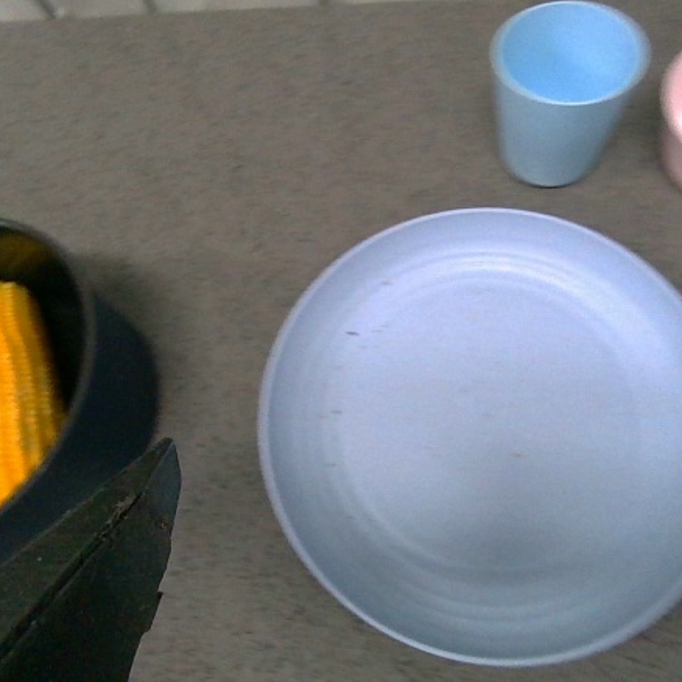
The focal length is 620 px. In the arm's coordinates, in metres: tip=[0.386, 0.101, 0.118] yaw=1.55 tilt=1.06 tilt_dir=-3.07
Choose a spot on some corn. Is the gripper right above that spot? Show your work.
Corn: pixel (7, 400)
Going straight down, the gripper lands at: (450, 597)
Offset right in the picture ≈ -0.219 m
Offset up in the picture ≈ 0.085 m
Picture right, in the arm's axes = (cos(yaw), sin(yaw)) = (cos(1.55), sin(1.55)) = (0.021, 1.000)
Picture up, in the arm's axes = (-sin(yaw), cos(yaw)) = (-1.000, 0.021)
Move = offset right × picture right + offset up × picture up = -0.219 × (0.021, 1.000) + 0.085 × (-1.000, 0.021) = (-0.090, -0.217) m
Goal = tip + move = (0.386, 0.101) + (-0.090, -0.217) = (0.296, -0.116) m
Length of the move = √((-0.090)² + (-0.217)²) = 0.235 m
Lined up (within 0.02 m)? 0.235 ≥ 0.02, so no
